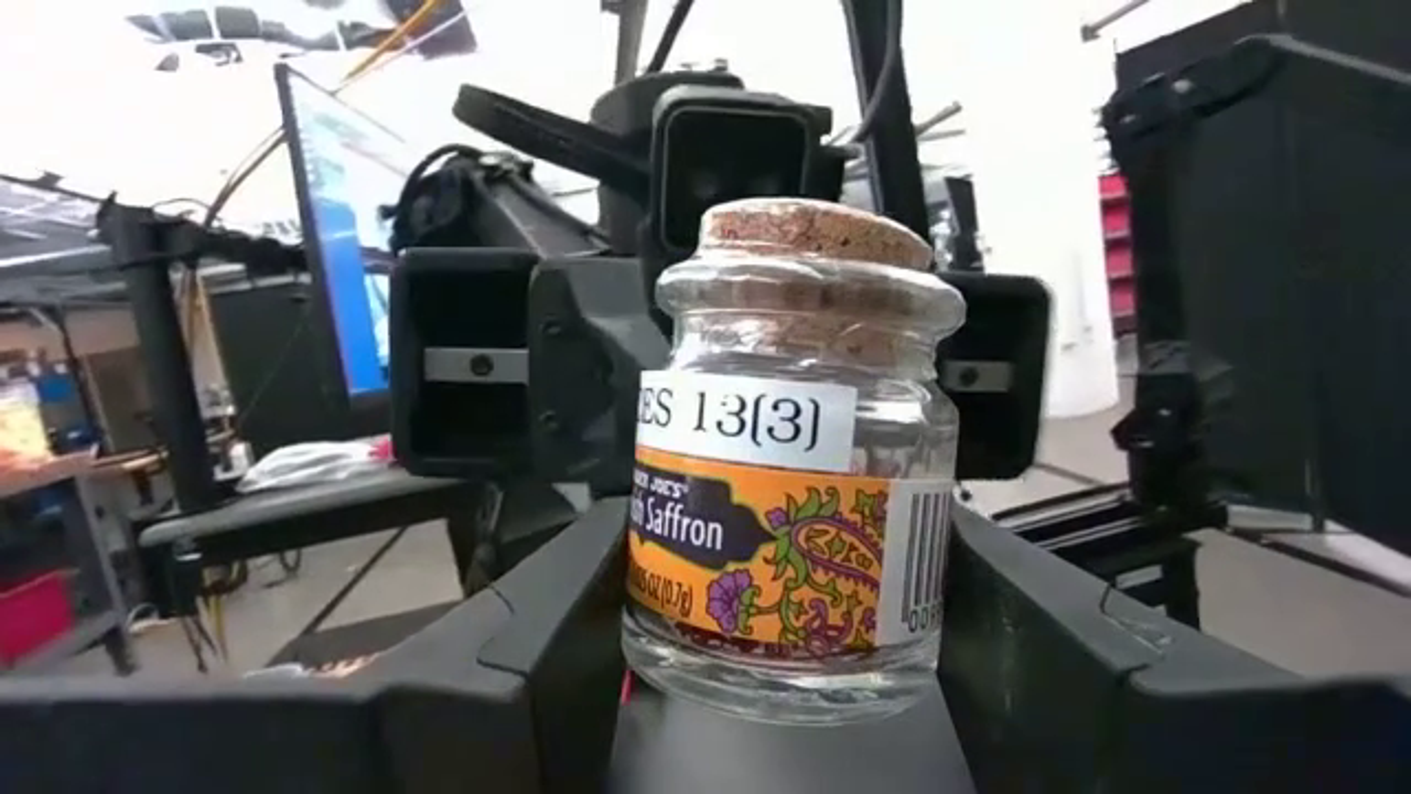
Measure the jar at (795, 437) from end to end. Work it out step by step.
True size ≈ 5.6 cm
Edge pixels: (773, 719), (815, 202)
Apparent size = sqrt((815 - 773)^2 + (719 - 202)^2) = 519 px
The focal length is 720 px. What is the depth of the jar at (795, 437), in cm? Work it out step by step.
Depth = focal length * true size / apparent size = 720 * 5.6 / 519 = 7.8 cm
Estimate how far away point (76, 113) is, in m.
3.274
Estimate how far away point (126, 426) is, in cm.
413.5
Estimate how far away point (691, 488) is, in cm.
8.0
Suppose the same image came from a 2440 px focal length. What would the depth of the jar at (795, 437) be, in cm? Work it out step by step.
Depth = focal length * true size / apparent size = 2440 * 5.6 / 519 = 26.3 cm
